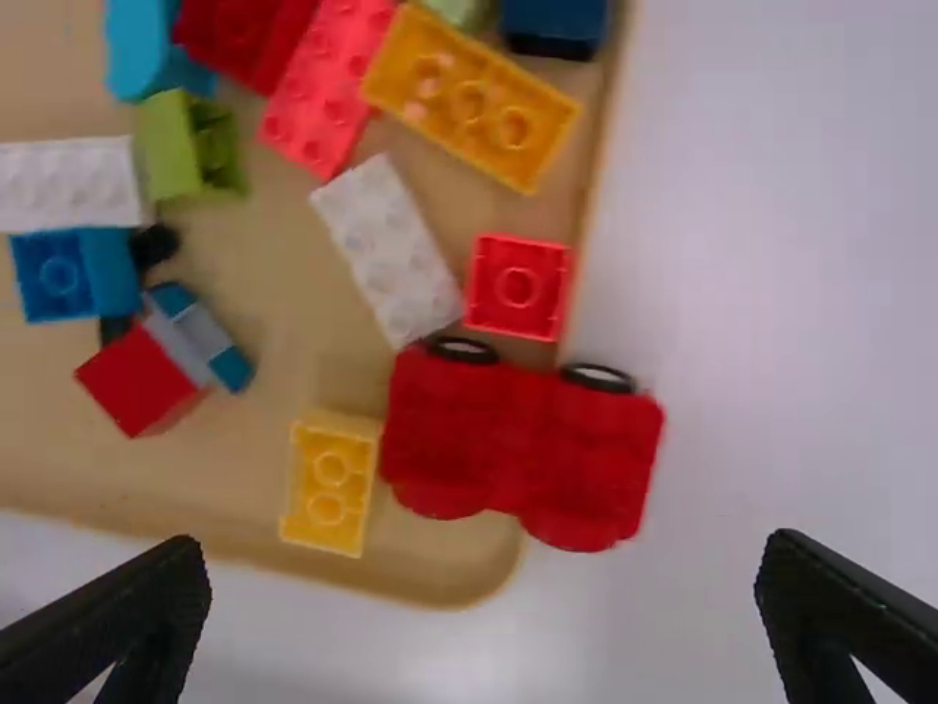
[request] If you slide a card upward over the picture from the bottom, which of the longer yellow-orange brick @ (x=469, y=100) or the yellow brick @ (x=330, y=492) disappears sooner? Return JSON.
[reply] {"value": "the yellow brick"}
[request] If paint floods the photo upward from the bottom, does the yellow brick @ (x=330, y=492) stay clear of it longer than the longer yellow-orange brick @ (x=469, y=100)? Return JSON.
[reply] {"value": "no"}
